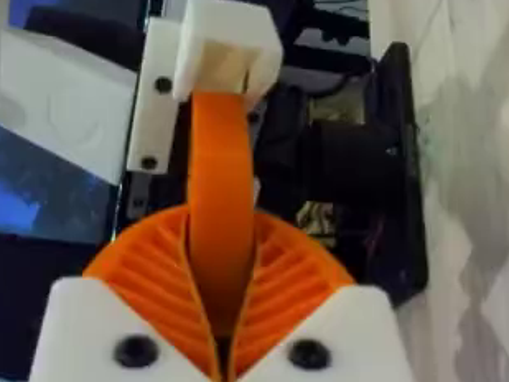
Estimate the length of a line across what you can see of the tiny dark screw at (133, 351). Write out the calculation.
Physical size ≈ 1.0 cm
Edges: (114, 351), (158, 351)
Size in pixels = 158 - 114 = 44 px
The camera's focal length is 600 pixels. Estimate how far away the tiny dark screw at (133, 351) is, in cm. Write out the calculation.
Distance = focal length * physical size / size in pixels = 600 * 1.0 / 44 = 13.6 cm
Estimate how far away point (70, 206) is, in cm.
234.1
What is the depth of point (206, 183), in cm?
17.6
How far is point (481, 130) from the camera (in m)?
0.347
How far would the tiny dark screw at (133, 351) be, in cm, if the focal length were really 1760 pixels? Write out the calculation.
Distance = focal length * physical size / size in pixels = 1760 * 1.0 / 44 = 40.0 cm
